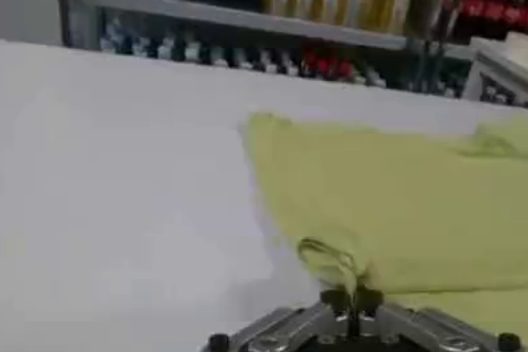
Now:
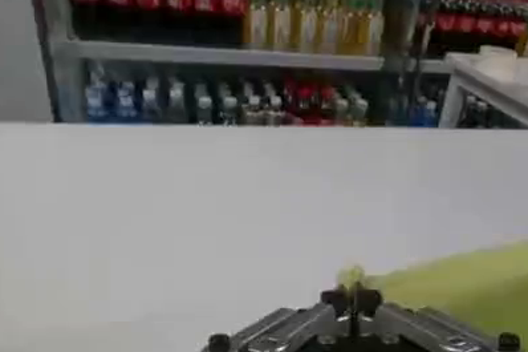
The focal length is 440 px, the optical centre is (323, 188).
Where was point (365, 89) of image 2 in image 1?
[384, 70]
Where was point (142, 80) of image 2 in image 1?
[159, 38]
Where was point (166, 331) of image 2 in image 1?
[160, 250]
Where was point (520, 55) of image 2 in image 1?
out of view
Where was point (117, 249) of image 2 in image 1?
[115, 167]
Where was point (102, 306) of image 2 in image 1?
[93, 218]
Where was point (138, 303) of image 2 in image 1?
[132, 220]
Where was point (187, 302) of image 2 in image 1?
[185, 225]
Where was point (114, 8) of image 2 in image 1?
out of view
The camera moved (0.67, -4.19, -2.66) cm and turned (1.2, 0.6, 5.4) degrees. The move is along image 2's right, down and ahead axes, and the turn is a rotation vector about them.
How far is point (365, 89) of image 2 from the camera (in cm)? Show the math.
In image 1: (384, 70)
Lens distortion: small
With the camera's turn undone = (384, 70) rotated by (-1.2, -0.6, -5.4) degrees = (368, 75)
Parallax in y = 75 - 89 = -14 px
Pixels from centre = 75 - 188 = -113 px
Depth = (focal length * move down - pixels from centre * move ahead) / parallax = (440 * (-4.19) - (-113) * (-2.66)) / (-14) = (-1843.6 - 300.58) / (-14) = -2144.18 / (-14) = 153.2 cm
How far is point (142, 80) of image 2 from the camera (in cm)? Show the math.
In image 1: (159, 38)
Lens distortion: small
With the camera's turn undone = (159, 38) rotated by (-1.2, -0.6, -5.4) degrees = (142, 64)
Parallax in y = 64 - 80 = -16 px
Pixels from centre = 64 - 188 = -124 px
Depth = (focal length * move down - pixels from centre * move ahead) / parallax = (440 * (-4.19) - (-124) * (-2.66)) / (-16) = (-1843.6 - 329.84) / (-16) = -2173.44 / (-16) = 135.8 cm
